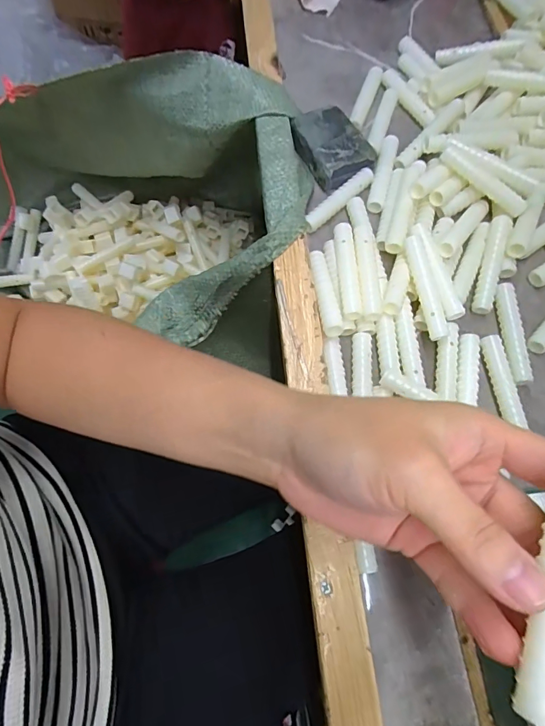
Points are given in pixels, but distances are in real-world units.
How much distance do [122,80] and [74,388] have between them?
1.035ft

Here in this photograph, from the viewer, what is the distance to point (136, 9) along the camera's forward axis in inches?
32.19

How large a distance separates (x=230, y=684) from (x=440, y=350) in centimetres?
34.9

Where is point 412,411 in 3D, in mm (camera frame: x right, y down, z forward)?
(56, 20, 164)

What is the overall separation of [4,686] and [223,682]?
0.748ft

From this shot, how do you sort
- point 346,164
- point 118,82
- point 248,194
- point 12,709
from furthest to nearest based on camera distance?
point 248,194 → point 118,82 → point 346,164 → point 12,709

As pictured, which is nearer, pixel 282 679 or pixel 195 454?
pixel 195 454

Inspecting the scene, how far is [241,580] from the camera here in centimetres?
42.6

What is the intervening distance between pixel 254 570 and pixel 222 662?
0.08m

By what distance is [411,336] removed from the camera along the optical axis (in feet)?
1.00

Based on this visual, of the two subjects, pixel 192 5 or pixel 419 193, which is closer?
pixel 419 193

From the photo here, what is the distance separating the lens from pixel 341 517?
7.13 inches

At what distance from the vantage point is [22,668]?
8.54 inches

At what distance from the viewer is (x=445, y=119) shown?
1.193 ft

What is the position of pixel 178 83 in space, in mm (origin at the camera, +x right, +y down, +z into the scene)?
(-88, -261, 380)

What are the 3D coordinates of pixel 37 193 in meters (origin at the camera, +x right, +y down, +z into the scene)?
(-0.363, -0.263, 0.631)

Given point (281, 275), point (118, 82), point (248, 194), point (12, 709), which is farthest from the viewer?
point (248, 194)

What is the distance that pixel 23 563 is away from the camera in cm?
24.3

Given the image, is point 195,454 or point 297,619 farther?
point 297,619

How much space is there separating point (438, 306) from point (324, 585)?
0.20 metres

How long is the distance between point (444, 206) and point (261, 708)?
1.510 ft

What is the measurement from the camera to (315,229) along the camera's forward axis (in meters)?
0.34

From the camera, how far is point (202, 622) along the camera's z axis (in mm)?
401
